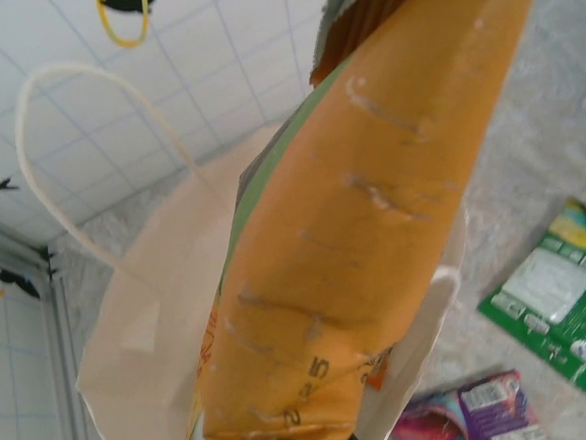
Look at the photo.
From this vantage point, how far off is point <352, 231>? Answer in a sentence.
The depth is 6.3 cm.
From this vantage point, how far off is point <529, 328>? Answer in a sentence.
The depth is 38.8 cm.
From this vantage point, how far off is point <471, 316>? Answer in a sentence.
The depth is 41.6 cm.
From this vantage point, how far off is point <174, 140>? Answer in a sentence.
The depth is 56.9 cm.
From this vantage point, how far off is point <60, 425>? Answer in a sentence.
The depth is 47.3 cm.
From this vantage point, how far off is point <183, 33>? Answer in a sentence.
The depth is 45.6 cm.
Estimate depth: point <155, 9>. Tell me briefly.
42.4 cm, roughly.
